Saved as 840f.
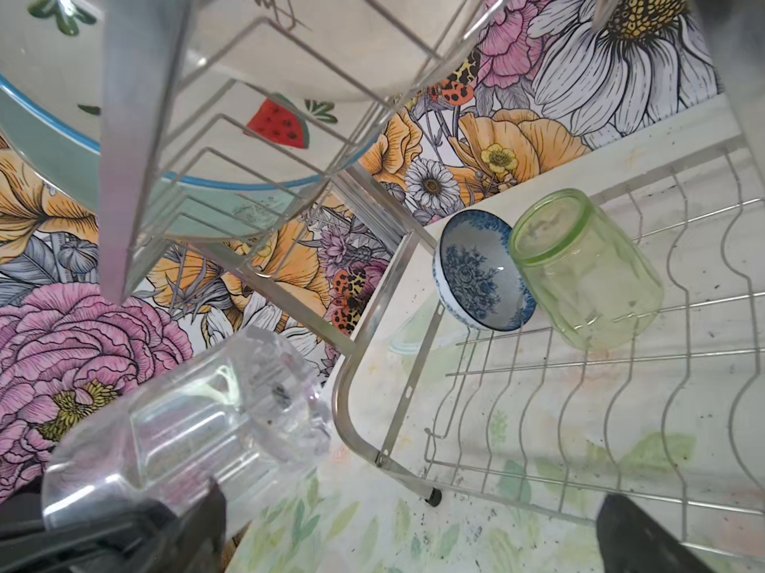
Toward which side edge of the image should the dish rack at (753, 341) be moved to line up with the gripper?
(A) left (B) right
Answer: A
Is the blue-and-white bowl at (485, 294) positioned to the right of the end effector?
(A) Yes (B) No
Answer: A
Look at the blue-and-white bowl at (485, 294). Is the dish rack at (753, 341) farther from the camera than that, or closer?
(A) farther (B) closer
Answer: B
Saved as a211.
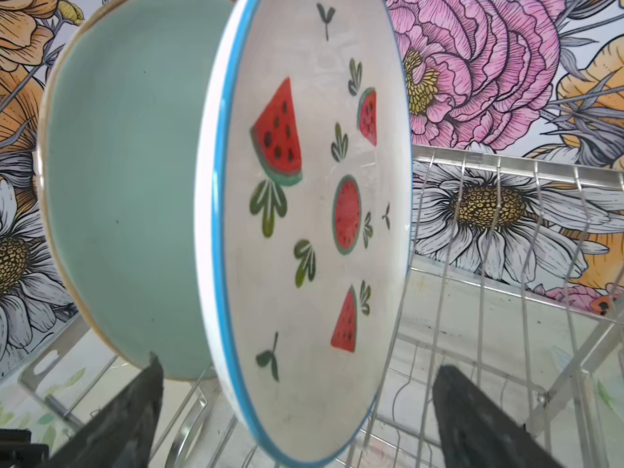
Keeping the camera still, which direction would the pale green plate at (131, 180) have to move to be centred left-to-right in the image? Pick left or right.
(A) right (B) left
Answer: A
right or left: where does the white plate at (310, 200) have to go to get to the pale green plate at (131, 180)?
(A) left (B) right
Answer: A
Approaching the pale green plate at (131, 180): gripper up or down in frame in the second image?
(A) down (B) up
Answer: B
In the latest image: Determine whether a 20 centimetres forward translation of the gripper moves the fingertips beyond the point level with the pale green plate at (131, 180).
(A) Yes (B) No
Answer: A
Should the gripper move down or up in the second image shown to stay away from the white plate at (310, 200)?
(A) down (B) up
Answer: A
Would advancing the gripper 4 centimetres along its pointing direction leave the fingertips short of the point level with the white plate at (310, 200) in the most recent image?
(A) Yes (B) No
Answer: A
